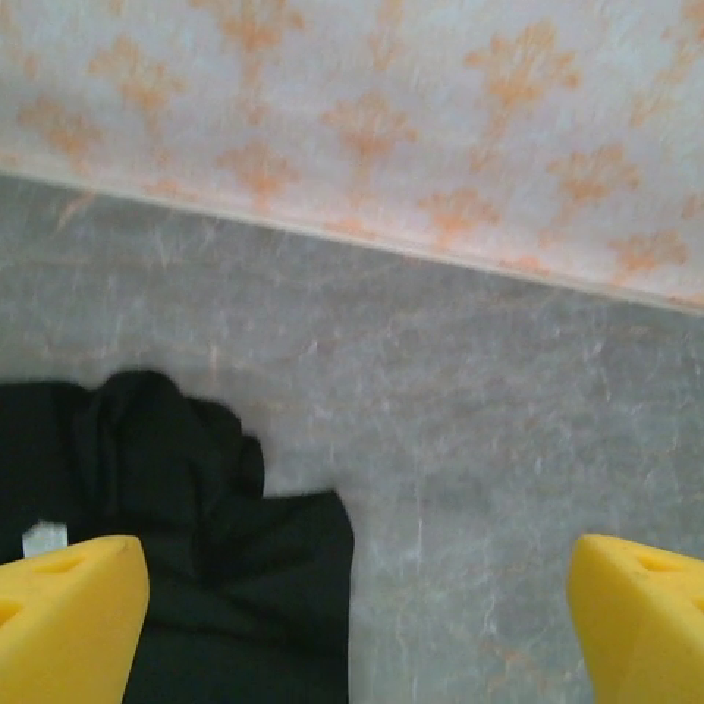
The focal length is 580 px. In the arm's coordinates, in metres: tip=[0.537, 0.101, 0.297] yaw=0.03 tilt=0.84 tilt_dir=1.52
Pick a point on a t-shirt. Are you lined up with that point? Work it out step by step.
T-shirt: at (187, 500)
Going straight down, the gripper lands at: (315, 575)
Error right in the picture ≈ -0.072 m
Error up in the picture ≈ 0.038 m
Picture right, in the arm's axes = (cos(yaw), sin(yaw)) = (cos(0.03), sin(0.03)) = (1.000, 0.030)
Picture up, in the arm's axes = (-sin(yaw), cos(yaw)) = (-0.030, 1.000)
Move = error right * picture right + error up * picture up = -0.072 * (1.000, 0.030) + 0.038 * (-0.030, 1.000) = (-0.073, 0.036) m
Goal = tip + move = (0.537, 0.101) + (-0.073, 0.036) = (0.464, 0.137) m
Length of the move = sqrt((-0.073)^2 + 0.036^2) = 0.081 m
Lined up (within 0.02 m)? 0.081 >= 0.02, so no
